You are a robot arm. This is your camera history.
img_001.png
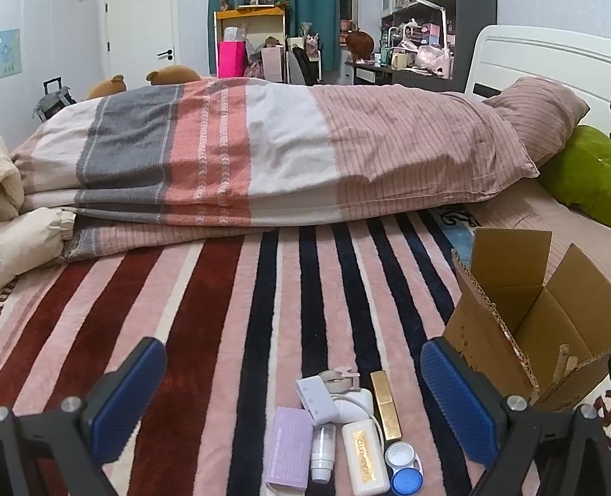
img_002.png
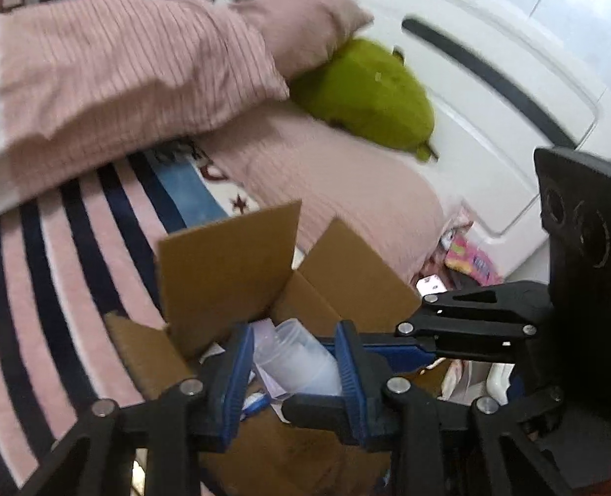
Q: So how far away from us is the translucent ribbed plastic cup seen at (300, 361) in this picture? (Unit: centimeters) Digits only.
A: 10.0
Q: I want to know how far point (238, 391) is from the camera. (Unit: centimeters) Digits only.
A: 8.2
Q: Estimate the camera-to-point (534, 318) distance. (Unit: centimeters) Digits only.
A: 10.7
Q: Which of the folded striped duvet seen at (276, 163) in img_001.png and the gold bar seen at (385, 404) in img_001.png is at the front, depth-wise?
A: gold bar
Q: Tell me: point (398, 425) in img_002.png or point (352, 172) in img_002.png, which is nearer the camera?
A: point (398, 425) in img_002.png
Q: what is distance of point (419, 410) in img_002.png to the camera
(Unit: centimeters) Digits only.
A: 6.7
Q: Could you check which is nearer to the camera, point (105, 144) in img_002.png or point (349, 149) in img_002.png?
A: point (105, 144) in img_002.png
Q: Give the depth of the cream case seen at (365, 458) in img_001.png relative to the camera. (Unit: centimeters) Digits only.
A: 23.3
